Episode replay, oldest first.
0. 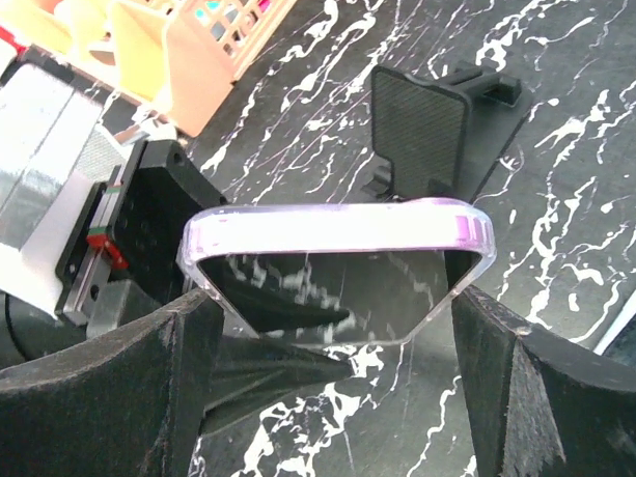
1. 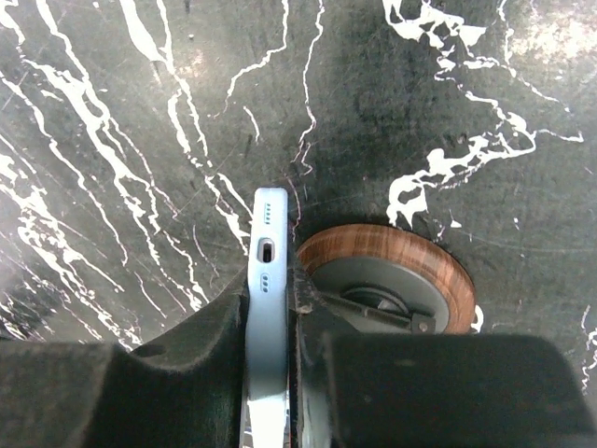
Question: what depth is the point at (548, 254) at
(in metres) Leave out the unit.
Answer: 0.163

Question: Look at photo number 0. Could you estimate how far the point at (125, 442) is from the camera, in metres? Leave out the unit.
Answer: 0.087

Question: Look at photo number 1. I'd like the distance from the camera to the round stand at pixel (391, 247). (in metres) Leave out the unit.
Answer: 0.177

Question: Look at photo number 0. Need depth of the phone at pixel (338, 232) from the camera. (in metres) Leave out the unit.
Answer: 0.100

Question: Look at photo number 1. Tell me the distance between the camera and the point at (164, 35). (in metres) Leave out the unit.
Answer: 0.153

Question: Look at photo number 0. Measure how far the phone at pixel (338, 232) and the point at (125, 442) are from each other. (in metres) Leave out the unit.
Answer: 0.058

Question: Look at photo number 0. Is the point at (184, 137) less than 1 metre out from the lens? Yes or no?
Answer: Yes

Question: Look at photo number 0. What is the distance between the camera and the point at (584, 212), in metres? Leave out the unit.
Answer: 0.282

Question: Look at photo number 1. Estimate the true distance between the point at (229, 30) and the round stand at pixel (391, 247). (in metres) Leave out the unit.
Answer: 0.108

